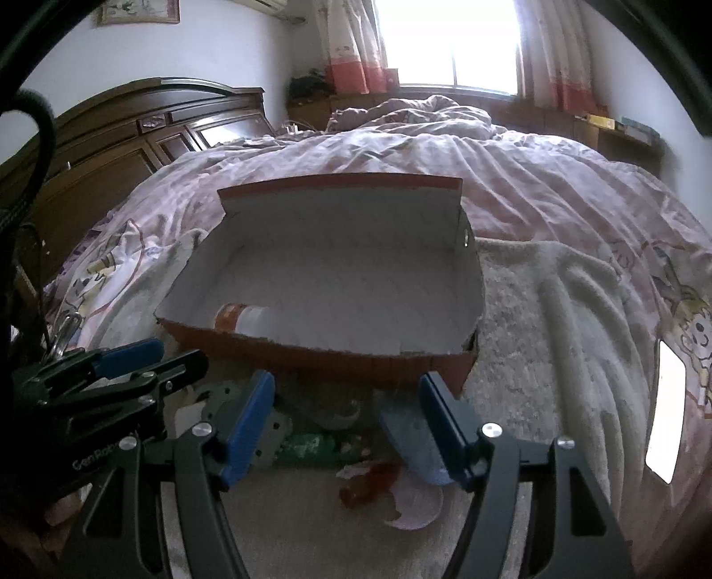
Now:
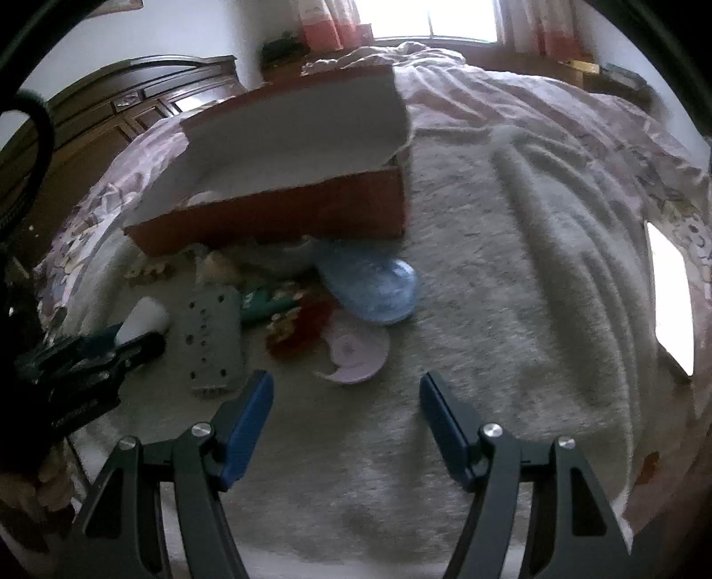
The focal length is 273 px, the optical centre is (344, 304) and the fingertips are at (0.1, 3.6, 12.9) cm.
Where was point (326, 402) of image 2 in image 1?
[386, 543]
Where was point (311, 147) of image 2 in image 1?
[359, 249]
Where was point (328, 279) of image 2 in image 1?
[393, 436]
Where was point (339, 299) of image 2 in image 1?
[403, 457]
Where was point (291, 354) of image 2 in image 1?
[361, 504]
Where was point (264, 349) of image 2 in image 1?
[333, 497]
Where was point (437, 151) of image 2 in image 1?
[487, 275]
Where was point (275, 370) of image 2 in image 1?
[343, 513]
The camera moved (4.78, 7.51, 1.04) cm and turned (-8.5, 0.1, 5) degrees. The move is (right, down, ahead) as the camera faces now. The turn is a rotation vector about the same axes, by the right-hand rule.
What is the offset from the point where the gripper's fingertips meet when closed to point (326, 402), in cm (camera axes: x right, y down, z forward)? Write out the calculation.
Match in image 1: (386, 543)
Lens distortion: too large to triangulate
Estimated depth ≈ 13.0 cm
Right of the camera ≈ -0.9 cm
Down from the camera ≈ 4.9 cm
From the fingertips = (right, down, depth) - fingertips = (-0.9, 4.9, 13.0) - (0.1, 3.6, 12.9) = (-1.0, 1.3, 0.1) cm
Would closing now pinch that exact spot? maybe
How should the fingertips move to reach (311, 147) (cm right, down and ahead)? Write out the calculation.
Match in image 1: (359, 249)
Lens distortion: too large to triangulate
Estimated depth ≈ 27.8 cm
Right of the camera ≈ -3.8 cm
Down from the camera ≈ -18.3 cm
From the fingertips = (right, down, depth) - fingertips = (-3.8, -18.3, 27.8) - (0.1, 3.6, 12.9) = (-3.9, -21.9, 14.9) cm
Would closing now pinch that exact spot? no
